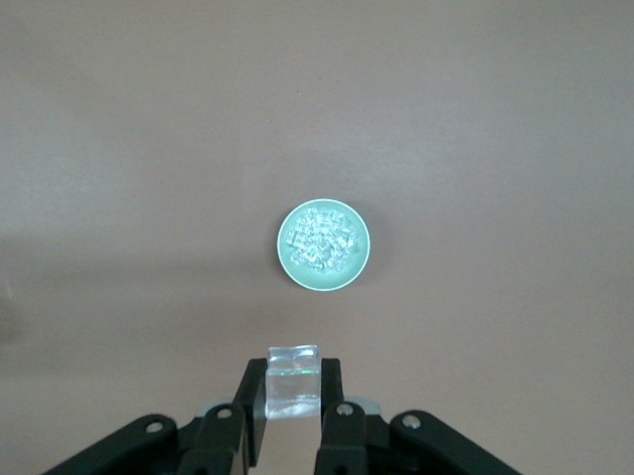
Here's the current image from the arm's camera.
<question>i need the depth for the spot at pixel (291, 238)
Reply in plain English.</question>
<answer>The depth is 0.590 meters.</answer>
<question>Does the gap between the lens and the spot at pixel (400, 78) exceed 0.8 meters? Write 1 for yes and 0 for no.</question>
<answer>0</answer>
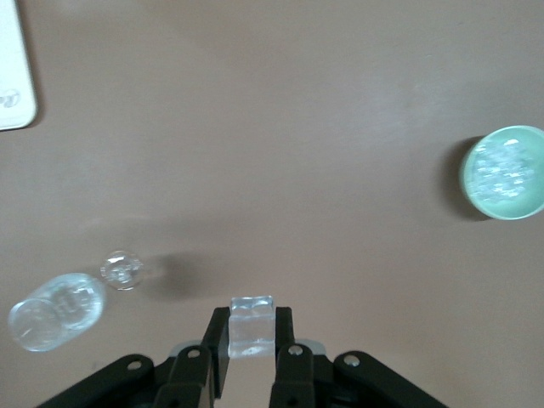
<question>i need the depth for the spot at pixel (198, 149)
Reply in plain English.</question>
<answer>The depth is 0.526 meters.</answer>
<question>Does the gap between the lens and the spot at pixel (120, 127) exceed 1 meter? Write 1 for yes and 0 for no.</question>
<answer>0</answer>
